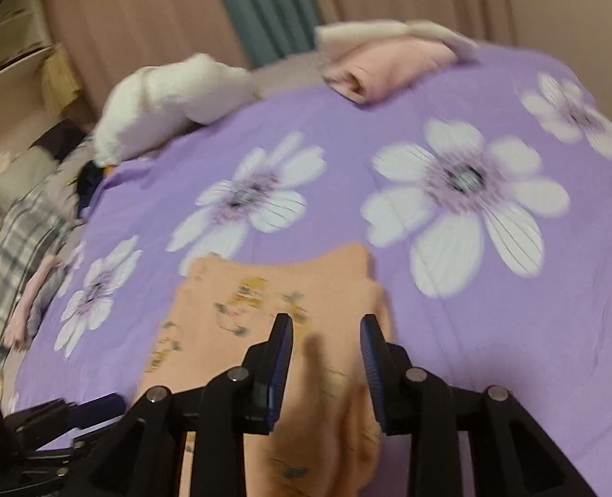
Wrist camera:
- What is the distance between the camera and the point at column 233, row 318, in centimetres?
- 20.0 centimetres.
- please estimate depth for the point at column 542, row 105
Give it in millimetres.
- 290 millimetres.
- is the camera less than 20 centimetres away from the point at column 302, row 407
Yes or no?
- Yes.
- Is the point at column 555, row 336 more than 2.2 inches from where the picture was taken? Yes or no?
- Yes.
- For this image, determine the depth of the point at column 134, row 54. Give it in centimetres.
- 95.8 centimetres.
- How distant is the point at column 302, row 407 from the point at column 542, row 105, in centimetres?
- 54.8 centimetres.
